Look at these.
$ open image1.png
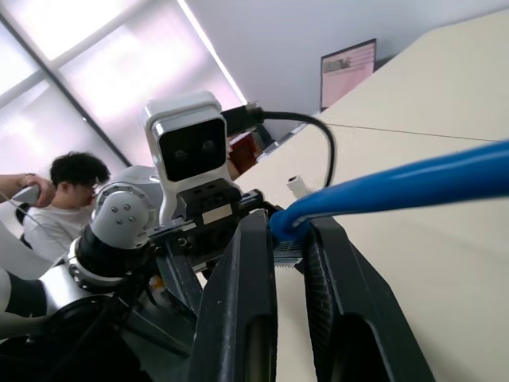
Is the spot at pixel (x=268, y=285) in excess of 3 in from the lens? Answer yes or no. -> no
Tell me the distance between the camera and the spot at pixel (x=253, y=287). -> 2.4 in
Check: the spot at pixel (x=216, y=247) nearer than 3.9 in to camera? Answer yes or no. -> no
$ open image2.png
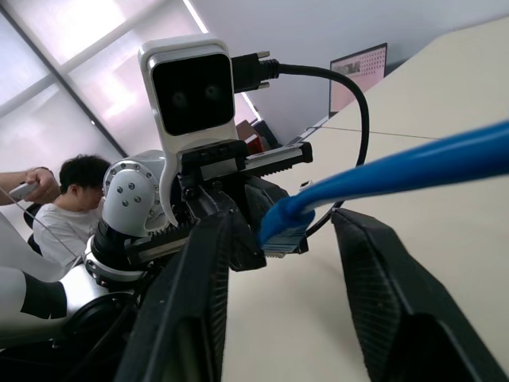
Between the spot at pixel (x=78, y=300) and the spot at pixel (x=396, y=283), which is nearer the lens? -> the spot at pixel (x=396, y=283)
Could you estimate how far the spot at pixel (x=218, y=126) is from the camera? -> 6.8 in
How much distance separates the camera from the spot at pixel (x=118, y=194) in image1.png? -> 10.0 in
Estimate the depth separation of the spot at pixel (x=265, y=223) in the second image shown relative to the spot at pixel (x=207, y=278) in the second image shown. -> 1.4 in
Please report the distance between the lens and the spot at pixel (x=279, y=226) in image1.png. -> 3.1 in
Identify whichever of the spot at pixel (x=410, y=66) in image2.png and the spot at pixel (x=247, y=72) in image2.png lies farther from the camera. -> the spot at pixel (x=410, y=66) in image2.png
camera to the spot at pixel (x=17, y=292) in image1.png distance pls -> 11.1 in
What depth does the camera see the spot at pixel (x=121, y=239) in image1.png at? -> 10.8 in
